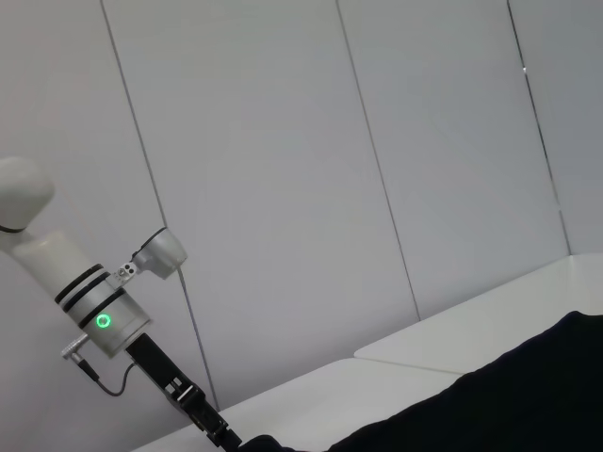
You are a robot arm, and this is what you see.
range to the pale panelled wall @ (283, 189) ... 940mm
